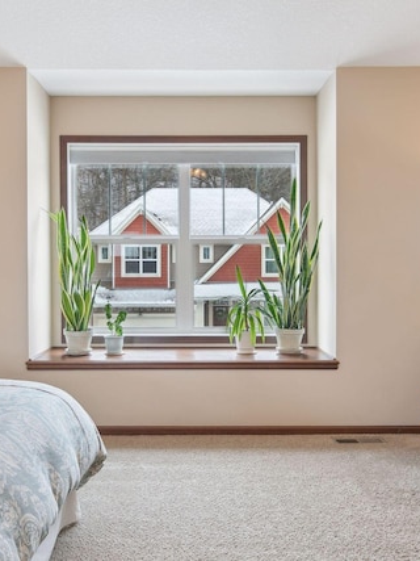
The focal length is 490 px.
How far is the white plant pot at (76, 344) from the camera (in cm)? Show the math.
Edge pixels: (64, 336), (92, 336)
True size ~ 18.7 cm
Apparent size = 92 - 64 = 28 px
Depth = focal length * true size / apparent size = 490 * 18.7 / 28 = 327.2 cm
